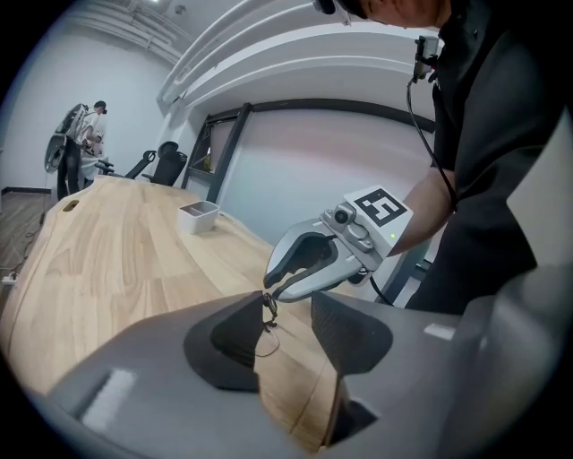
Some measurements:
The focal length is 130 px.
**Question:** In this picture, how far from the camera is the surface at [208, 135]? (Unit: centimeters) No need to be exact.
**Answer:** 185 centimeters

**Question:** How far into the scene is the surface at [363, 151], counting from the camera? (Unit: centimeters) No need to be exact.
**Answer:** 76 centimeters

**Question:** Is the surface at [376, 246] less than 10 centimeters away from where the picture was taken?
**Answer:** no

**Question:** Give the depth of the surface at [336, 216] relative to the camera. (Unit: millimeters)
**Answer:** 167 millimeters

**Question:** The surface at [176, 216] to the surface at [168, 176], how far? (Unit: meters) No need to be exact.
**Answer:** 0.99 meters

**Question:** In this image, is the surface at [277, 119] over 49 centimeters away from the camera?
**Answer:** yes

